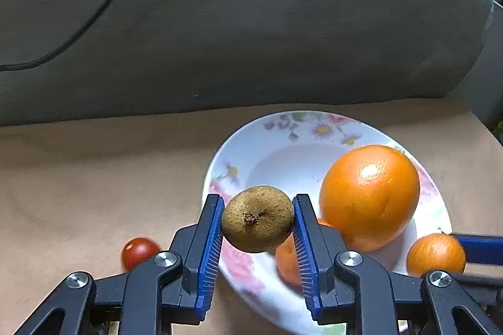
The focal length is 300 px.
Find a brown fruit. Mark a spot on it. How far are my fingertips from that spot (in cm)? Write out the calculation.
Where the fingertips would meet: at (257, 203), depth ≈ 13.1 cm
Brown fruit: at (257, 220), depth ≈ 10.2 cm
Forward = object depth − fingertip depth = 10.2 − 13.1 = -2.9 cm
Right of the fingertips ≈ 0.0 cm
Down from the fingertips ≈ -0.1 cm
Distance = √(forward² + right² + down²) = √((-2.9)² + 0.0² + (-0.1)²) = 2.9 cm
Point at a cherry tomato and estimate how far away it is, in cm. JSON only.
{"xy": [139, 249], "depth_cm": 14.1}
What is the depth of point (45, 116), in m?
0.20
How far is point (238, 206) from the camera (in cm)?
10.6
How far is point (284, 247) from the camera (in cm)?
15.4
